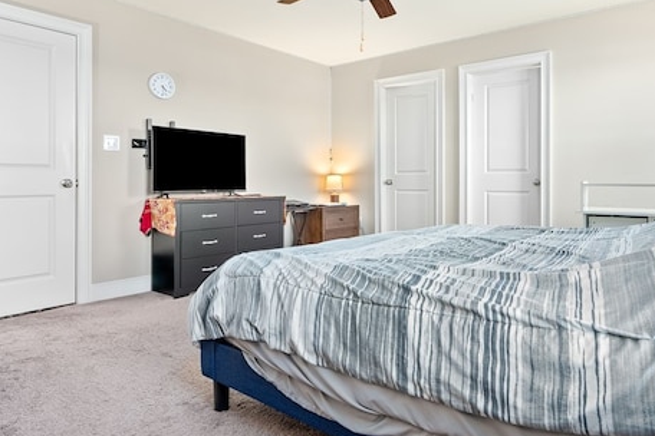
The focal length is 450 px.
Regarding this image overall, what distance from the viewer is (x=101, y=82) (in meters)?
3.77

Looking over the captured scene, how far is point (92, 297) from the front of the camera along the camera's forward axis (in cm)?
381

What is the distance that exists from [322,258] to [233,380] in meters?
0.60

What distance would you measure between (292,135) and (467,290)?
14.6ft

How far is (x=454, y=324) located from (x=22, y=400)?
1.96 meters

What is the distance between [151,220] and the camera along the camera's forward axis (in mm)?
4067

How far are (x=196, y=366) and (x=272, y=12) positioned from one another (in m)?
3.05

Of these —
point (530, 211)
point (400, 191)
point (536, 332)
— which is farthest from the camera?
point (400, 191)

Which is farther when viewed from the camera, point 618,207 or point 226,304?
point 618,207

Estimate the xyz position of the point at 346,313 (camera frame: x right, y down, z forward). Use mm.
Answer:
(60, 277, 1333)

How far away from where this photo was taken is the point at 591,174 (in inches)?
154

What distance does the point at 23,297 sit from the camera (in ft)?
11.4

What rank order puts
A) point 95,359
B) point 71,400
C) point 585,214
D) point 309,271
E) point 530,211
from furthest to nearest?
point 530,211 → point 585,214 → point 95,359 → point 71,400 → point 309,271

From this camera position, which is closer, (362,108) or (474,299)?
(474,299)

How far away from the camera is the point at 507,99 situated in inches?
175

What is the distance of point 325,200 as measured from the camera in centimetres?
586

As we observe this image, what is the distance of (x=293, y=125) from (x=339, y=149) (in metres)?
0.74

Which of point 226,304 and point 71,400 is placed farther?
point 71,400

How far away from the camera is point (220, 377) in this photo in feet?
6.04

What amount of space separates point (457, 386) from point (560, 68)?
3.92 metres

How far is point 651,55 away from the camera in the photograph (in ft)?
11.6

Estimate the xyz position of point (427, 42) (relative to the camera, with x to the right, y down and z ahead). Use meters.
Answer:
(1.10, -1.93, 4.76)

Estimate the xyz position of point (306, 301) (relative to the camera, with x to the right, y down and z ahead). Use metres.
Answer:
(-0.06, 0.26, 1.45)
